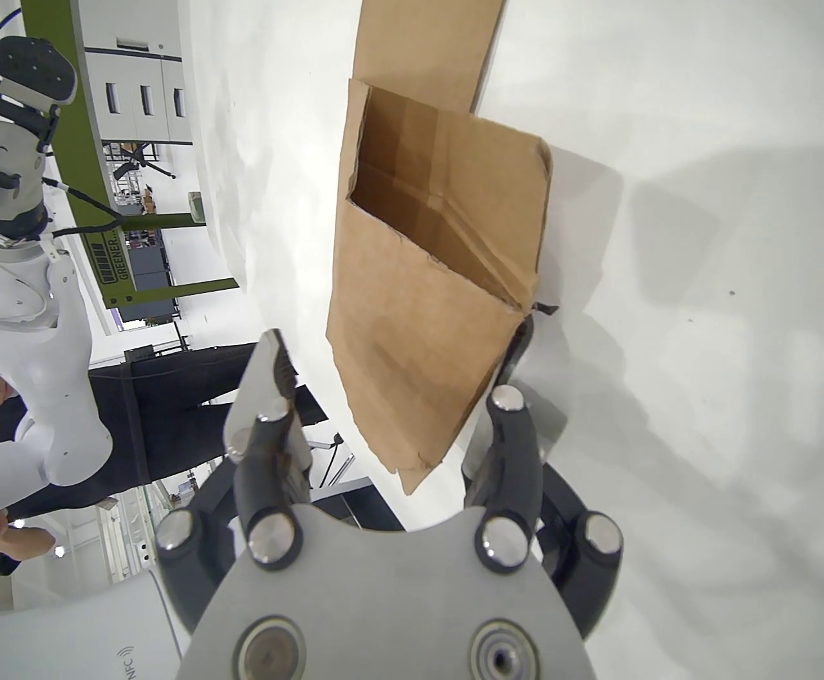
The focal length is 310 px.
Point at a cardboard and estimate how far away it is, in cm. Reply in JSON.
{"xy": [439, 225], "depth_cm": 13.3}
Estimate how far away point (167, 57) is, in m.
1.159
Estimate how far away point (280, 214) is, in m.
0.279
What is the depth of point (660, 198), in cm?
7.7
